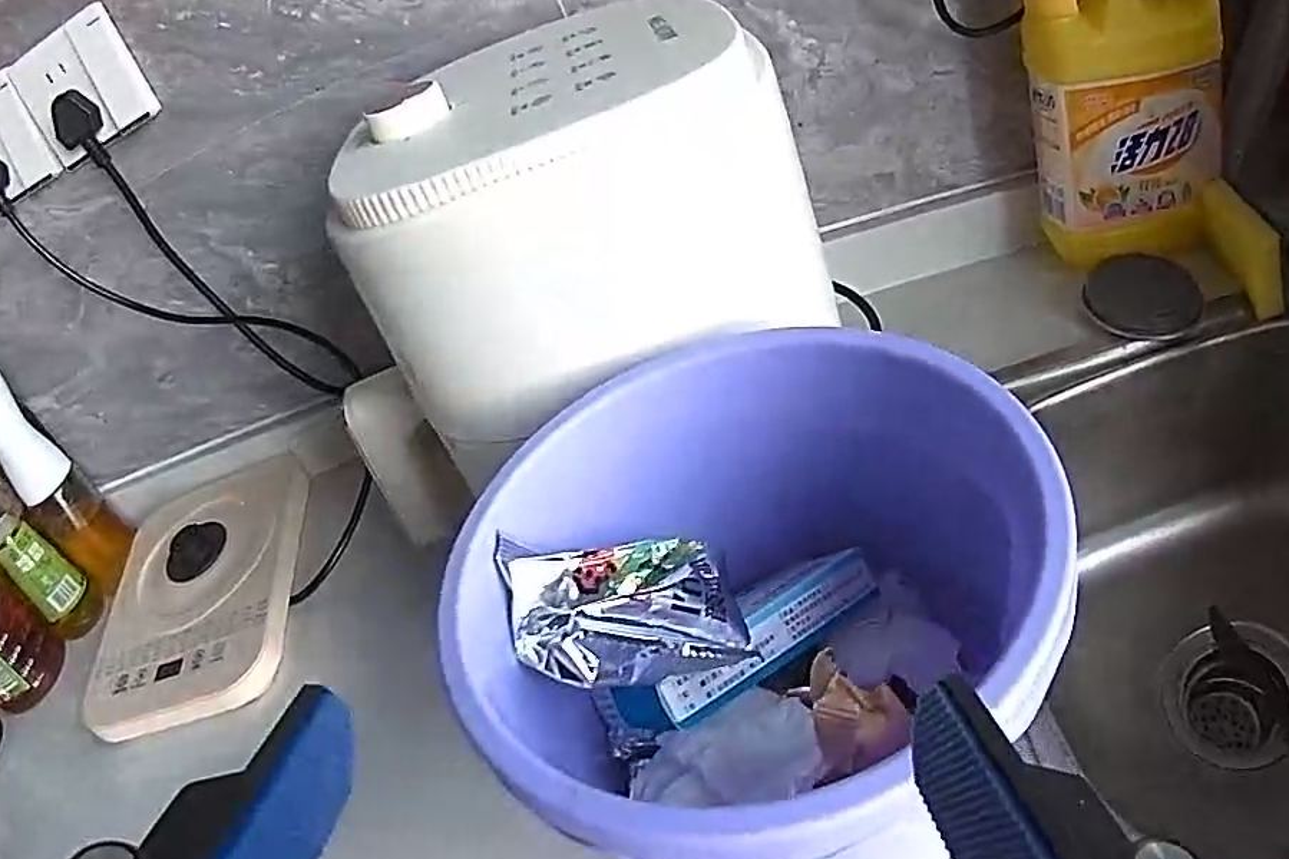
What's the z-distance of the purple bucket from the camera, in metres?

0.338

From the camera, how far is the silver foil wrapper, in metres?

0.274

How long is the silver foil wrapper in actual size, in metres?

0.075

